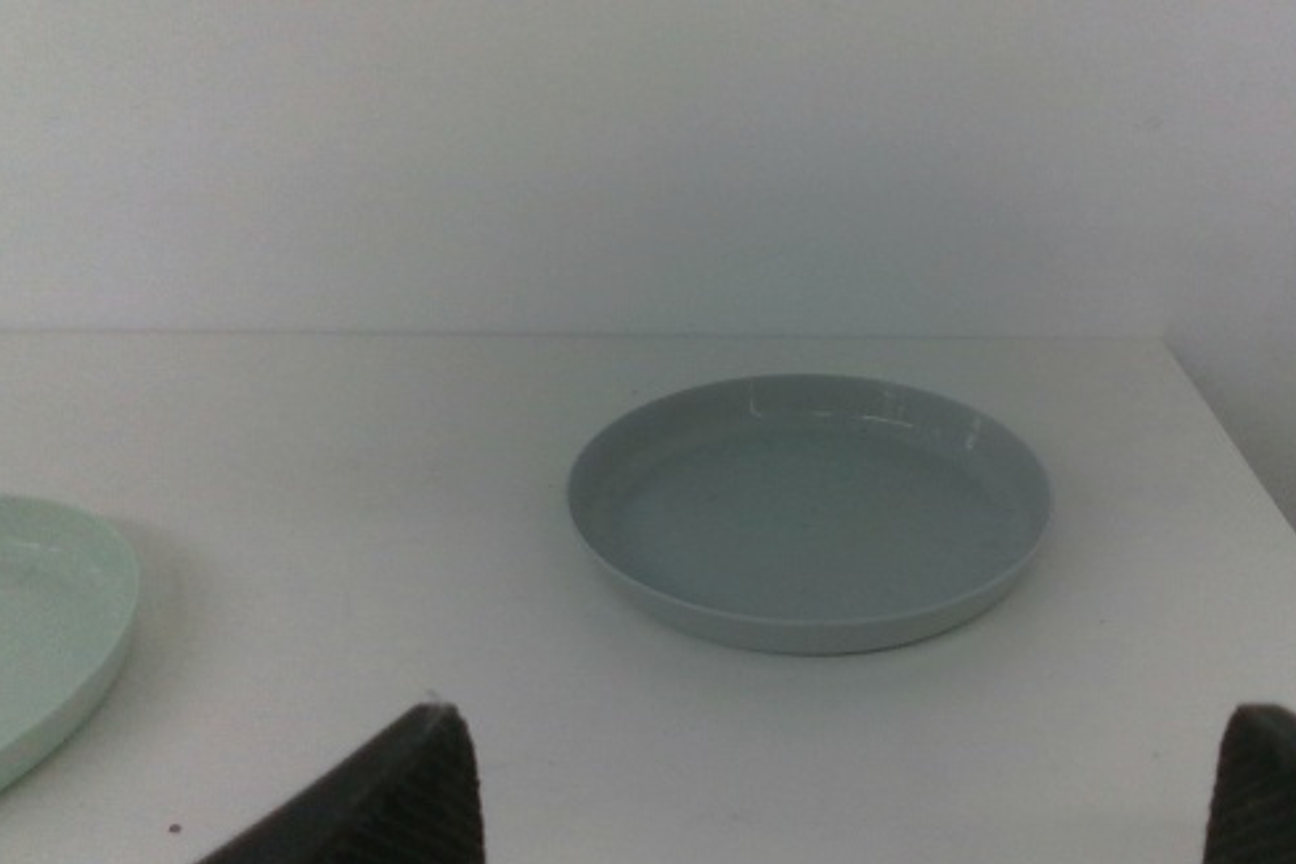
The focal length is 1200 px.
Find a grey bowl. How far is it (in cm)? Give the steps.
Location: (809, 510)
Endpoints: (571, 515), (1048, 515)
Span in pixels = 1048 - 571 = 477 px
Actual span ≈ 18.2 cm
Distance from the camera = focal length · actual span / span in pixels = 1200 · 18.2 / 477 = 45.8 cm
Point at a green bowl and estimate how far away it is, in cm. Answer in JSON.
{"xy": [11, 637], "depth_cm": 39.6}
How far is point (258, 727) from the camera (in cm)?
36.5
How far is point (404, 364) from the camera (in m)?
0.60
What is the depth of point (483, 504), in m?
0.48
